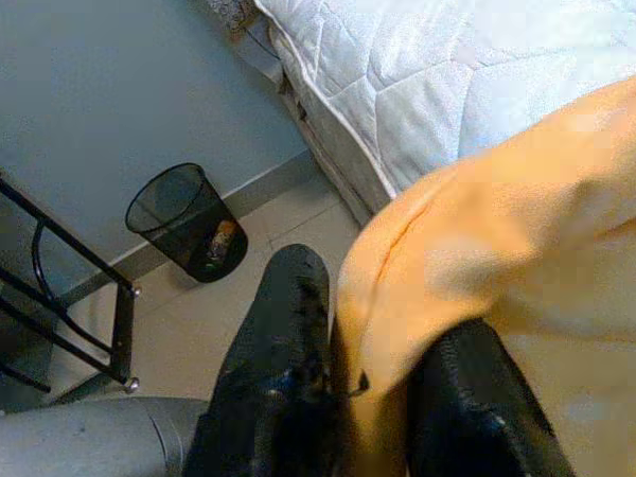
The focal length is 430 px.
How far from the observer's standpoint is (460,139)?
304mm

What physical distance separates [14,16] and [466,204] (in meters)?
1.127

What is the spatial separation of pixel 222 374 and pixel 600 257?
7.5 centimetres

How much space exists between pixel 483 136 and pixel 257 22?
0.706 meters

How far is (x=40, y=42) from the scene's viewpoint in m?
0.916

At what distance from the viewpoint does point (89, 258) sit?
123.8cm

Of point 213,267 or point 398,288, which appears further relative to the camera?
point 213,267

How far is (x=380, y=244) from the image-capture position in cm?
7.3

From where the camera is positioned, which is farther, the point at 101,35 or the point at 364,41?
the point at 101,35

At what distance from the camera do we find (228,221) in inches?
45.51

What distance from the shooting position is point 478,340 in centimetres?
6.2

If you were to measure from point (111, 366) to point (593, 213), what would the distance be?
46.51 inches

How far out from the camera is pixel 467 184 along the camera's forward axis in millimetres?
72

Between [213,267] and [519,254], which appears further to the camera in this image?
[213,267]

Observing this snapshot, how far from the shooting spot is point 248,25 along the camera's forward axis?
84.9cm

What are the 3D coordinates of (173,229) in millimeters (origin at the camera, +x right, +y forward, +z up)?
(-361, 1079, 22)

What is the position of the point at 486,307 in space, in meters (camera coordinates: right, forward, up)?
(0.025, 0.064, -0.010)
